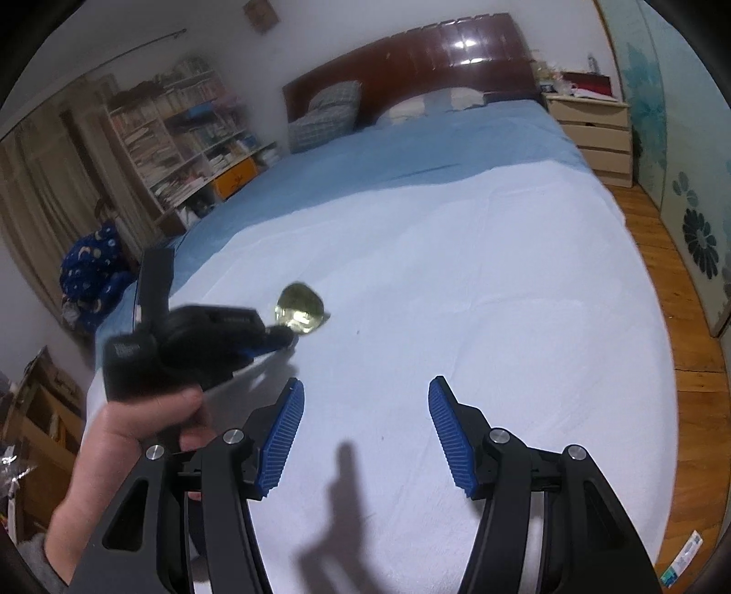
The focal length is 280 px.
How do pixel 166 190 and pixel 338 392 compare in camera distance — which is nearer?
pixel 338 392

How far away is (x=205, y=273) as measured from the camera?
55.8 centimetres

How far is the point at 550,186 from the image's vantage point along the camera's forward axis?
0.284 m

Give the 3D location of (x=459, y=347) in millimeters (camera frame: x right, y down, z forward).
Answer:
(59, 21, 171)

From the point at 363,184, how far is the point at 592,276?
0.496 meters

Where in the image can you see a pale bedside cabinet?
(594, 132)

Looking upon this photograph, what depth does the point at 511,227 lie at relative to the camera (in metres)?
0.248

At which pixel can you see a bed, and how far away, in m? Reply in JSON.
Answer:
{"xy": [457, 151], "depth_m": 0.538}

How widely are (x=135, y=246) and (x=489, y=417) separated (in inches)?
102.75

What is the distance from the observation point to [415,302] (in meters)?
0.222

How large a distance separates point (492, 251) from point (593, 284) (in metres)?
0.097

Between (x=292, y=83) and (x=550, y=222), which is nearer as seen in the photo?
(x=550, y=222)

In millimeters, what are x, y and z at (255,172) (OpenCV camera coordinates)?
(-1004, -1282, 2166)

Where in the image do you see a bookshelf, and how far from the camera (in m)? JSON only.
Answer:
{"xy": [182, 132], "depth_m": 1.717}

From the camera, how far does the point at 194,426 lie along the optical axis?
14.0cm

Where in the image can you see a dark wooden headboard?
[434,50]

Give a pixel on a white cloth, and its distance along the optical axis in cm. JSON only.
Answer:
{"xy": [457, 297], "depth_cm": 20.7}

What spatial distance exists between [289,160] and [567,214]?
1847 mm

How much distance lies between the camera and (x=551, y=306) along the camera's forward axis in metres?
0.162

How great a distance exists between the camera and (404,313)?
8.57 inches

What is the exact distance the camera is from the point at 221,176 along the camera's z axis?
1922mm

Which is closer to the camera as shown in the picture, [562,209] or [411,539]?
[411,539]
